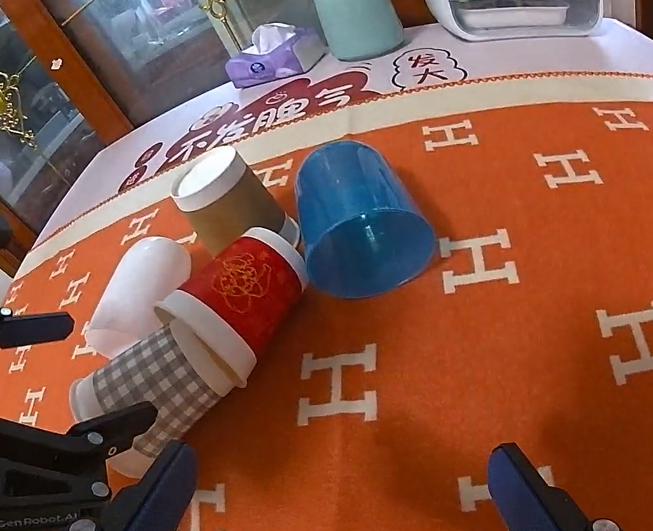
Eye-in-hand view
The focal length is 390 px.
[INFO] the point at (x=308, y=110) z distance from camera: 47.9 centimeters
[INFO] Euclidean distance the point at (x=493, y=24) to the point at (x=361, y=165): 43.5 centimeters
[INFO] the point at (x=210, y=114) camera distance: 62.1 centimeters
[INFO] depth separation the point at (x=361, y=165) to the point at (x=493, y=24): 21.9 centimeters
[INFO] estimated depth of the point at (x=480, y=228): 25.7 centimeters
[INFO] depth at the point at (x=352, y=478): 17.9 centimeters
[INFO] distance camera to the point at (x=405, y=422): 19.0 centimeters
